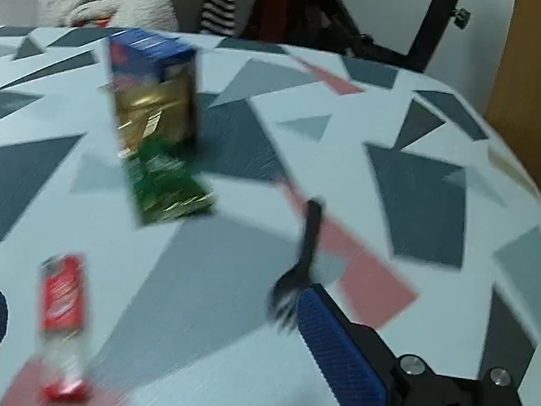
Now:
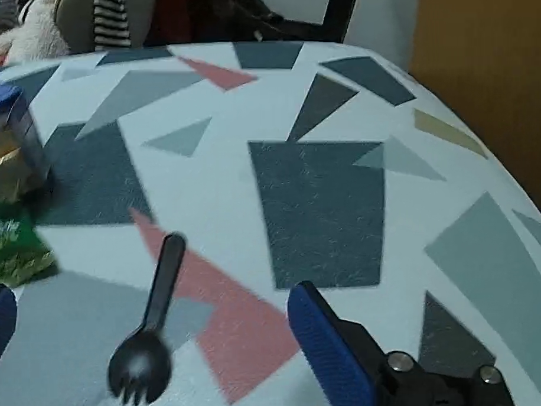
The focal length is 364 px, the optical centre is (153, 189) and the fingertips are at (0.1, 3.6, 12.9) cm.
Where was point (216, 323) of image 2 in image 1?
[351, 274]
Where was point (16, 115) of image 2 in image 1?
[190, 68]
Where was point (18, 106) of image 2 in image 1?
[192, 60]
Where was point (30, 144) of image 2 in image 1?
[195, 97]
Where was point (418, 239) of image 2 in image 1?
[488, 245]
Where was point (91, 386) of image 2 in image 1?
[253, 311]
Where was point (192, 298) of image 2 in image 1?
[331, 252]
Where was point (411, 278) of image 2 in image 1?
[483, 272]
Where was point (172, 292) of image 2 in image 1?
[315, 244]
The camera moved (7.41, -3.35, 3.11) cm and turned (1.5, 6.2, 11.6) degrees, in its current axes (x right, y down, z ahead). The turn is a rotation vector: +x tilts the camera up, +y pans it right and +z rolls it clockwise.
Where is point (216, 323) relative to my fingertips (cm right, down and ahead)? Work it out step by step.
Match in image 1: (351, 274)
Lens distortion: too large to triangulate
Depth ≈ 17.0 cm
Right of the camera ≈ 3.1 cm
Down from the camera ≈ 6.7 cm
Offset = (right, down, depth) − fingertips = (3.1, 6.7, 17.0) − (0.1, 3.6, 12.9) = (3.0, 3.1, 4.1) cm
Between the fingers? no
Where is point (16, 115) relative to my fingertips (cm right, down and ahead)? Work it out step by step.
Match in image 1: (190, 68)
Lens distortion: too large to triangulate
Depth ≈ 22.8 cm
Right of the camera ≈ -9.2 cm
Down from the camera ≈ -4.9 cm
Offset = (right, down, depth) − fingertips = (-9.2, -4.9, 22.8) − (0.1, 3.6, 12.9) = (-9.3, -8.5, 9.9) cm
Between the fingers? no
